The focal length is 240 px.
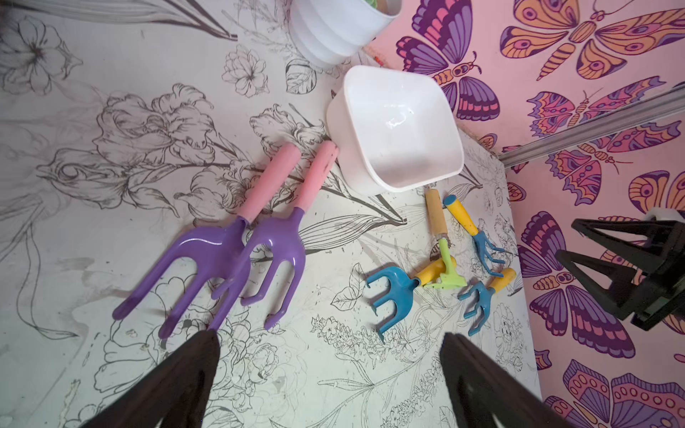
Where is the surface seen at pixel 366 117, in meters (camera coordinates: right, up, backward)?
(0.058, 0.143, -0.396)

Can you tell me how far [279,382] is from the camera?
0.771ft

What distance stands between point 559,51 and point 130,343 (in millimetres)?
730

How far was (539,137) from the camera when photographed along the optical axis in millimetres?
650

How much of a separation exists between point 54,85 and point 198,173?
11.7 centimetres

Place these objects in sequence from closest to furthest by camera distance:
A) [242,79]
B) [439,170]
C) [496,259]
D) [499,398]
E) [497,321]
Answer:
1. [499,398]
2. [242,79]
3. [439,170]
4. [497,321]
5. [496,259]

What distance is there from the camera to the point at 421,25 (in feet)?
1.353

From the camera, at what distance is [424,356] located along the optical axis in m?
0.354

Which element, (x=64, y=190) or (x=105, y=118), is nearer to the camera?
(x=64, y=190)

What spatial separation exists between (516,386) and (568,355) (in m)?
0.745

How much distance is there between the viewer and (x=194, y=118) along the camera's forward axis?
244mm

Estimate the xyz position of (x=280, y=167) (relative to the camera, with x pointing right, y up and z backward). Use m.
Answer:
(-0.056, 0.043, -0.263)

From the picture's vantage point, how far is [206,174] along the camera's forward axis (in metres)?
0.240

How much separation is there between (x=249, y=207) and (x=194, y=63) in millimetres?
158

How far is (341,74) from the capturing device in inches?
15.17

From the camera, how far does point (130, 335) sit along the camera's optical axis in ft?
0.601

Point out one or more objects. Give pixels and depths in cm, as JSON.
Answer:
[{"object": "purple forks", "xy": [233, 253], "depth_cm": 22.8}]

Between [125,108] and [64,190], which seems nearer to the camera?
[64,190]
